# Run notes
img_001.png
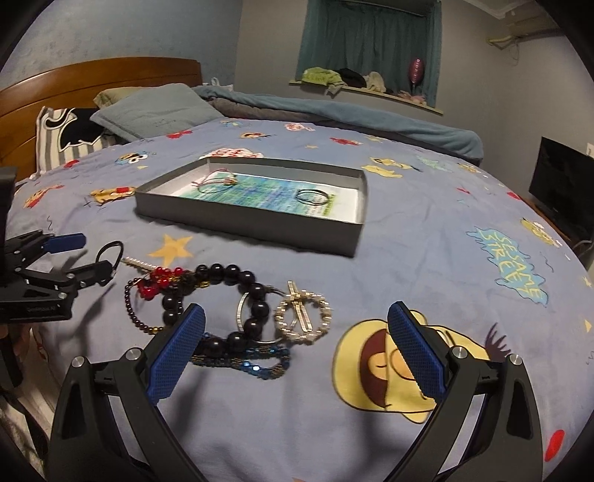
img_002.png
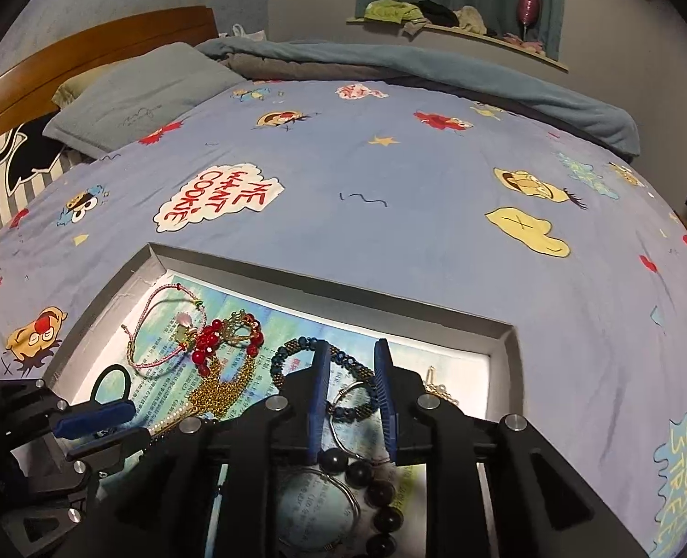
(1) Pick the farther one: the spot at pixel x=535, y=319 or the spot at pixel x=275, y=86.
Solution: For the spot at pixel x=535, y=319 versus the spot at pixel x=275, y=86, the deeper object is the spot at pixel x=275, y=86.
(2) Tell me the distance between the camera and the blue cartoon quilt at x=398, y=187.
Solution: From the lens, the blue cartoon quilt at x=398, y=187 is about 314 millimetres away.
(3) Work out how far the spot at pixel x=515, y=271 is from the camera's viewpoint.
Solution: The spot at pixel x=515, y=271 sits 216 millimetres from the camera.
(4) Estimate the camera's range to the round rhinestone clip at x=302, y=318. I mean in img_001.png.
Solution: The scene depth at the round rhinestone clip at x=302, y=318 is 157 millimetres.
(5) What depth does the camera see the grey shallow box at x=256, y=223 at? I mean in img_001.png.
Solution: Looking through the camera, the grey shallow box at x=256, y=223 is about 218 millimetres away.
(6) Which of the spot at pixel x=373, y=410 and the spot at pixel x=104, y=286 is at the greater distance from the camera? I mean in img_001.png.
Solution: Between the spot at pixel x=373, y=410 and the spot at pixel x=104, y=286, the object deeper in the scene is the spot at pixel x=104, y=286.
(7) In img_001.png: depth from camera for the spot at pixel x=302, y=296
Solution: The z-distance from the camera to the spot at pixel x=302, y=296 is 169 millimetres.
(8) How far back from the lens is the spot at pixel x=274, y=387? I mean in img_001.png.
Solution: The range from the camera to the spot at pixel x=274, y=387 is 124 millimetres.
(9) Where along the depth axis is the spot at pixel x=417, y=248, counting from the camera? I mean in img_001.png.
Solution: The spot at pixel x=417, y=248 lies at roughly 228 millimetres from the camera.
